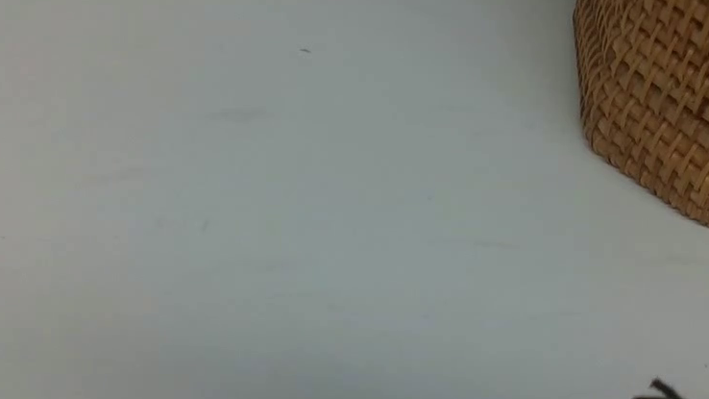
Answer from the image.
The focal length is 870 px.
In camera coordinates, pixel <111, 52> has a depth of 333 millimeters.
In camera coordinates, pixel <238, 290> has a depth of 253 millimeters.
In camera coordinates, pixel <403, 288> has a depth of 259 millimeters.
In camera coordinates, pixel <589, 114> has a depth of 320 millimeters.
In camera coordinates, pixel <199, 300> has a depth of 249 millimeters.
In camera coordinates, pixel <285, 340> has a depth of 241 millimeters.
